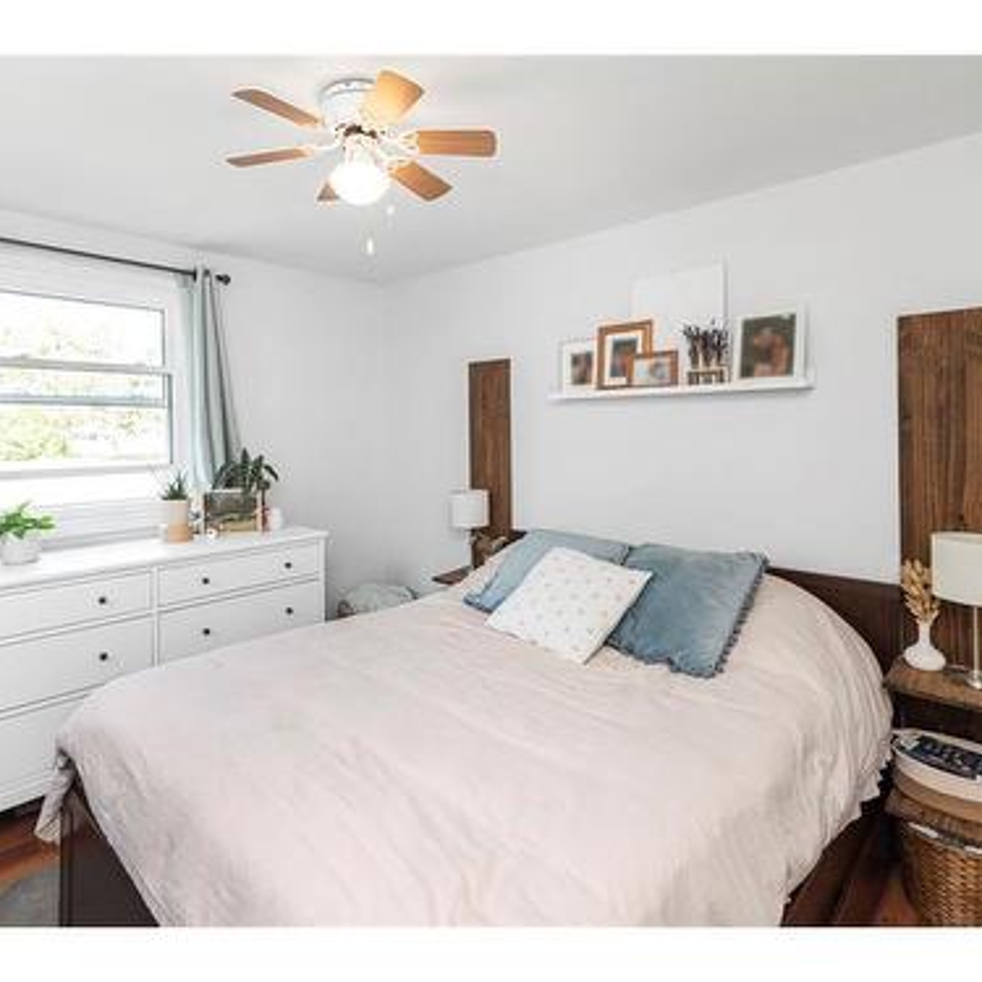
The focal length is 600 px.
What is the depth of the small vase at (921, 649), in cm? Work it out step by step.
Edge pixels: (924, 621), (924, 671)
Physical size: about 16.2 cm
Apparent size = 671 - 621 = 50 px
Distance from the camera = focal length * physical size / apparent size = 600 * 16.2 / 50 = 194.4 cm
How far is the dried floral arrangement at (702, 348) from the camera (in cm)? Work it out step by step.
Edge pixels: (683, 338), (729, 338)
Physical size: about 19.3 cm
Apparent size = 729 - 683 = 46 px
Distance from the camera = focal length * physical size / apparent size = 600 * 19.3 / 46 = 251.7 cm
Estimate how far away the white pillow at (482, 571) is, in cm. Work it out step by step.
Edge pixels: (453, 593), (508, 549)
Physical size: about 32.2 cm
Apparent size = sqrt((508 - 453)^2 + (593 - 549)^2) = 70 px
Distance from the camera = focal length * physical size / apparent size = 600 * 32.2 / 70 = 276.0 cm
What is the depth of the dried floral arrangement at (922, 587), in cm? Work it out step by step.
Edge pixels: (908, 558), (927, 624)
Physical size: about 22.4 cm
Apparent size = sqrt((927 - 908)^2 + (624 - 558)^2) = 69 px
Distance from the camera = focal length * physical size / apparent size = 600 * 22.4 / 69 = 194.8 cm
